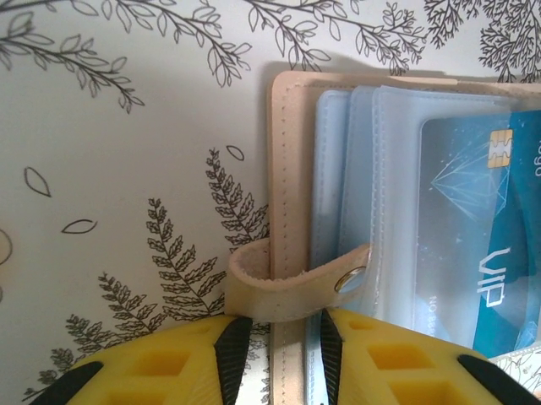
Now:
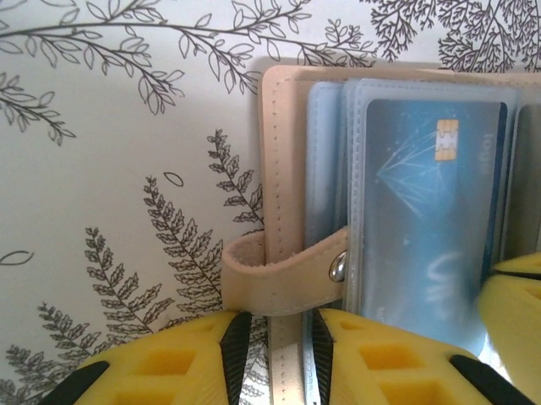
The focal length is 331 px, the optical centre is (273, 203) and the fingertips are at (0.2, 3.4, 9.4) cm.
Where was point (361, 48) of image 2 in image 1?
[413, 33]
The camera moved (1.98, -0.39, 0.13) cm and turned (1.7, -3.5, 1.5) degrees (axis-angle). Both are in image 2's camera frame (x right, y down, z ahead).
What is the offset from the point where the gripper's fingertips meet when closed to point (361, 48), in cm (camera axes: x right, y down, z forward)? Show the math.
In image 1: (413, 33)
Lens distortion: small
Without the rotation = (413, 33) rotated by (-1.7, 3.5, -1.5) degrees = (431, 37)
Disparity in x = 431 − 361 = 70 px
Pixels from centre = 431 − 273 = 158 px
Depth = (focal length × move right − pixels from centre × move ahead) ÷ disparity = (331 × 1.98 − 158 × 0.13) ÷ 70 = (655.38 − 20.54) ÷ 70 = 634.84 ÷ 70 = 9.1 cm
Right of the camera = (x − centre x) × depth ÷ focal length = (361 − 273) × 9.1 ÷ 331 = 2.4 cm
Down from the camera = (y − centre y) × depth ÷ focal length = (48 − 203) × 9.1 ÷ 331 = -4.3 cm
Offset = (right, down, depth) − fingertips = (2.4, -4.3, 9.1) − (0.2, 3.4, 9.4) = (2.2, -7.7, -0.3) cm
Between the fingers? no
